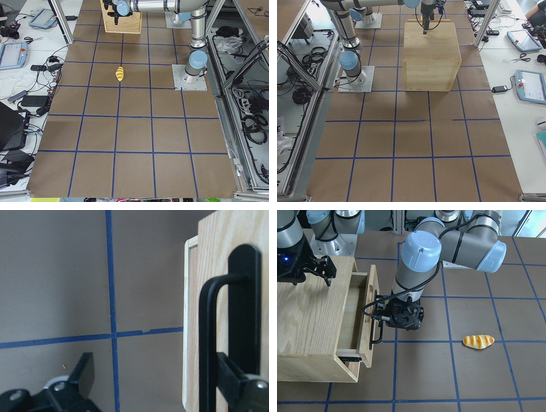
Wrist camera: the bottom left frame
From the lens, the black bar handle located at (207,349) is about 13.2 centimeters away.
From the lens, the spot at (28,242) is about 31.2 centimeters away.
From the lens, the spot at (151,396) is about 39.2 centimeters away.
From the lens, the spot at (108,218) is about 33.1 centimeters away.
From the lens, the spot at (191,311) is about 35.1 centimeters away.
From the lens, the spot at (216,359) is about 13.3 centimeters away.
